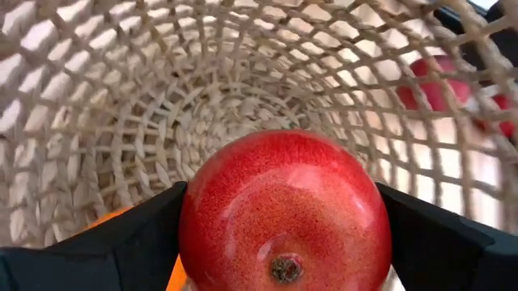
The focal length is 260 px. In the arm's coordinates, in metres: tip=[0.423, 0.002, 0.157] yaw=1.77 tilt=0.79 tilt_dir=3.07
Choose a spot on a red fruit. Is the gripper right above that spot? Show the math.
Red fruit: at (282, 212)
Where the gripper would land: (282, 191)
Gap right in the image ~ -0.011 m
Gap up in the image ~ -0.013 m
Image right, in the arm's axes = (cos(yaw), sin(yaw)) = (cos(1.77), sin(1.77)) = (-0.198, 0.980)
Image up, in the arm's axes = (-sin(yaw), cos(yaw)) = (-0.980, -0.198)
Move = gap right * image right + gap up * image up = -0.011 * (-0.198, 0.980) + (-0.013) * (-0.980, -0.198) = (0.015, -0.008) m
Goal = tip + move = (0.423, 0.002) + (0.015, -0.008) = (0.438, -0.006) m
Length of the move = sqrt(0.015**2 + (-0.008)**2) = 0.017 m
Lined up (within 0.02 m)? 0.017 < 0.02, so yes
